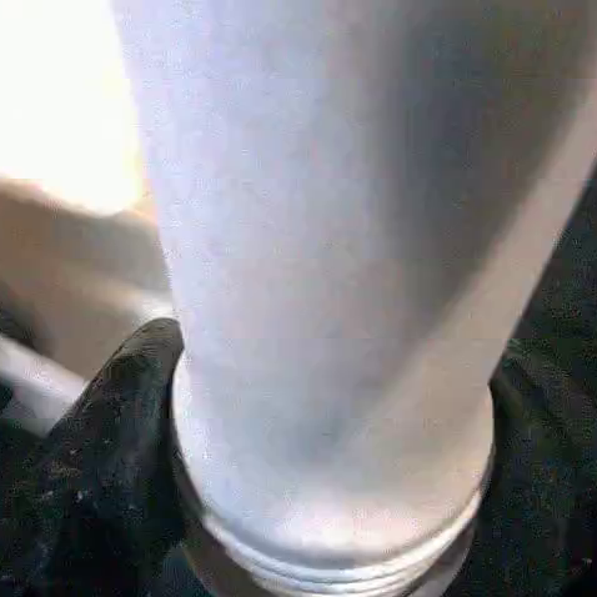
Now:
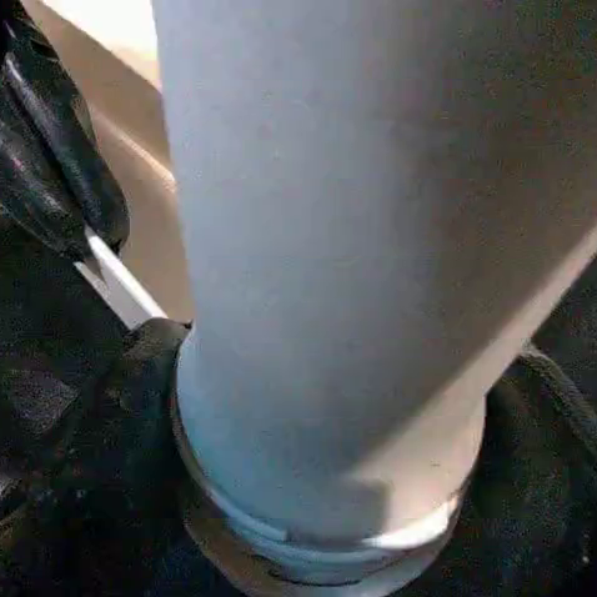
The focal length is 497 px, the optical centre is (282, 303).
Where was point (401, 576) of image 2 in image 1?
out of view
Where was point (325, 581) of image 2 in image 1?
out of view
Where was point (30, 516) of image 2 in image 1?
on the gripper
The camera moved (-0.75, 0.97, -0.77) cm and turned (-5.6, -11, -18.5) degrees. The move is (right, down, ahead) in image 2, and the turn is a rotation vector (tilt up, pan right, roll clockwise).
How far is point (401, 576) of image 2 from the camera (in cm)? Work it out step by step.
In image 1: out of view, so can't triangulate
Depth: about 8.1 cm
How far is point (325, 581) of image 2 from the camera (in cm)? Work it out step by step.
In image 1: out of view, so can't triangulate
Depth: about 8.2 cm
